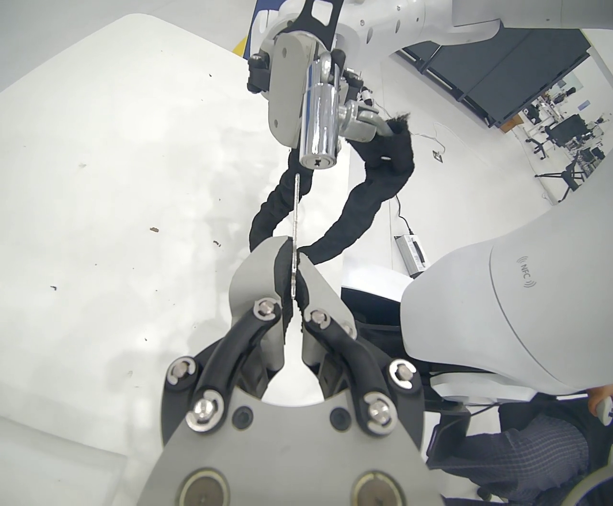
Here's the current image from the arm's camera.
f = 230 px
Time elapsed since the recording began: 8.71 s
Find the real distance, not the image one, between the spot at (121, 480) and the lock at pixel (318, 125). (in cm) Tell me briefly.
It comes to 33.4 cm.
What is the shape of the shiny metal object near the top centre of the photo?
The shiny metal object is cylindrical.
What is the depth value of the lock at pixel (318, 125)? (in cm) Tell me briefly.
Estimated at 11.3 cm.
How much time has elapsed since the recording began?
The time elapsed since the recording began is 8.71 s.
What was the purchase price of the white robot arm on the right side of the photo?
The purchase price of the robot arm cannot be determined from the photo.
Along the viewing direction, how far away is the spot at (504, 393)? (in cm) Tell me briefly.
Approximately 29.5 cm.
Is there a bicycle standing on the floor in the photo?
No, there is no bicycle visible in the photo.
